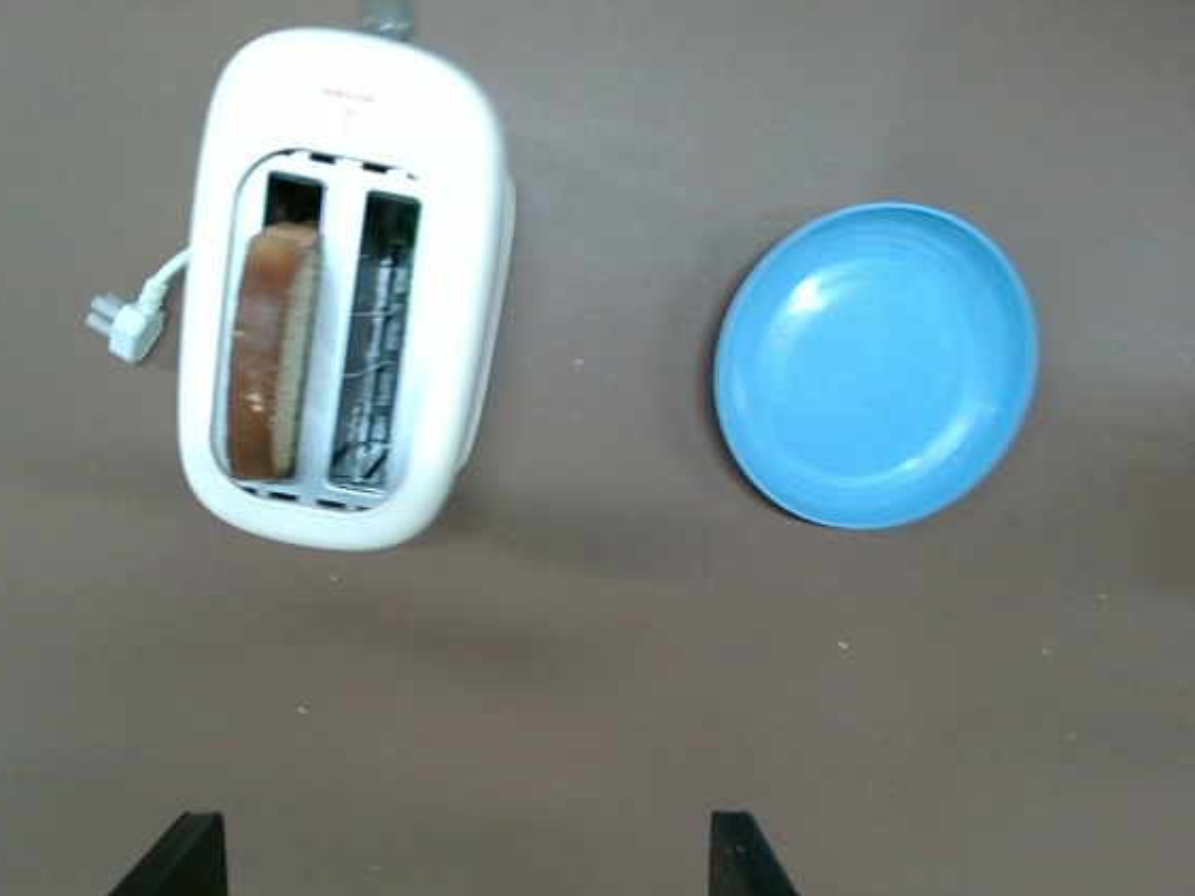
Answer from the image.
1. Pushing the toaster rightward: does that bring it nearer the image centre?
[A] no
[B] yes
B
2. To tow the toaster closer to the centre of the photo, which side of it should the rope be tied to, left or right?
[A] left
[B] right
B
